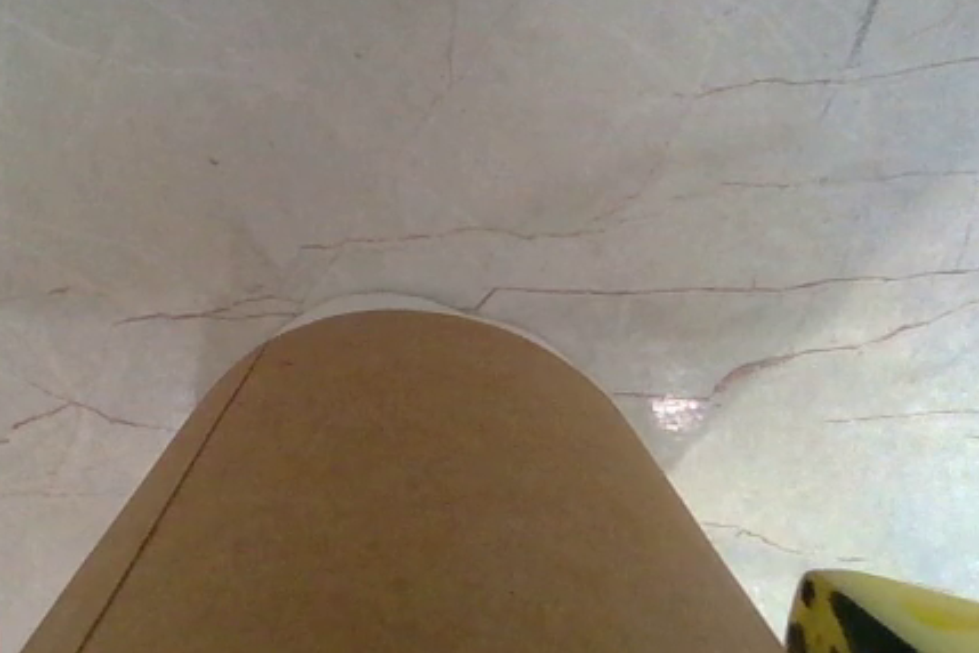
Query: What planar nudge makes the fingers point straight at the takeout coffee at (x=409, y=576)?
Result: Shift 0.1 cm to the right and 2.4 cm up.
